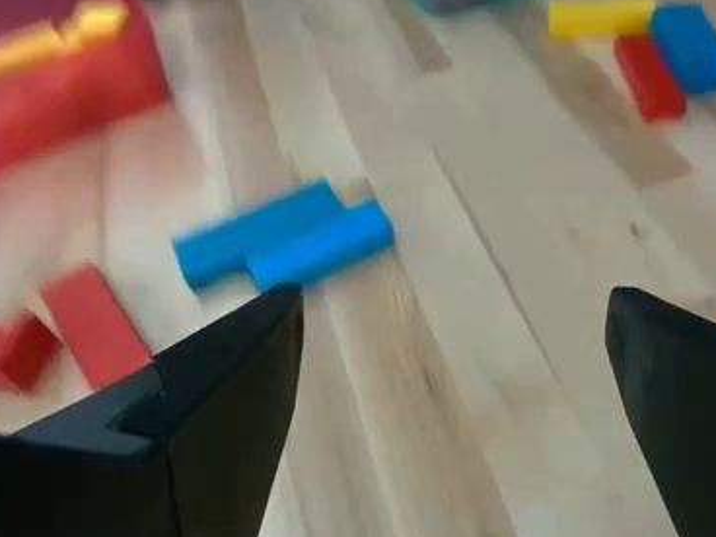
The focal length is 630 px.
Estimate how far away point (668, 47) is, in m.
0.400
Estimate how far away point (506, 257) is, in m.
0.328
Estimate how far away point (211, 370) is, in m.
0.070
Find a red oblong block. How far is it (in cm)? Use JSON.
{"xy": [658, 96], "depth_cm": 38.0}
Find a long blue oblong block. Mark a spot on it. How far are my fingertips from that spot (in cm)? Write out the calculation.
Where the fingertips would meet: at (457, 310), depth ≈ 11.0 cm
Long blue oblong block: at (357, 234), depth ≈ 33.0 cm
Forward = object depth - fingertip depth = 33.0 - 11.0 = 22.0 cm
Right of the fingertips ≈ -3.2 cm
Down from the fingertips ≈ -0.1 cm
Straight-line distance = √(forward² + right² + down²) = √(22.0² + (-3.2)² + (-0.1)²) = 22.2 cm
